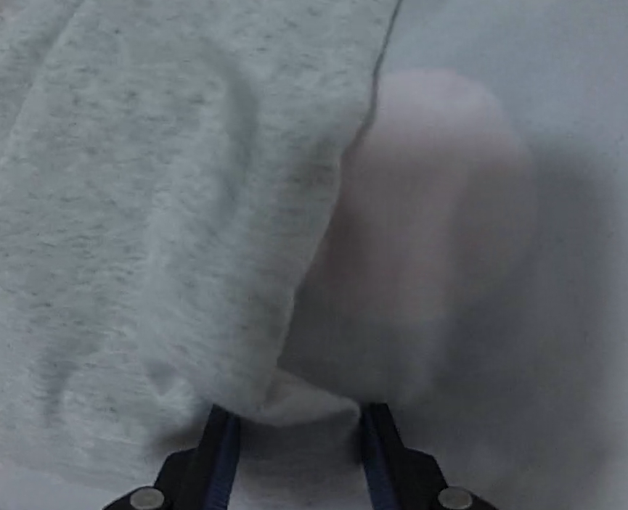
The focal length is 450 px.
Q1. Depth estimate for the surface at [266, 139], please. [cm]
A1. Close to 11.0 cm.

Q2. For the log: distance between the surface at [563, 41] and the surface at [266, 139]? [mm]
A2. Approximately 93 mm.

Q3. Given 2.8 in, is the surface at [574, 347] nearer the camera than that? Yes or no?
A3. No.

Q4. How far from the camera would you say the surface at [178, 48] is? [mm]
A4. Around 113 mm.

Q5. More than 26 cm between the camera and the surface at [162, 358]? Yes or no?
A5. No.

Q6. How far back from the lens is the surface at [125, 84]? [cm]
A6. Roughly 11.3 cm from the viewpoint.

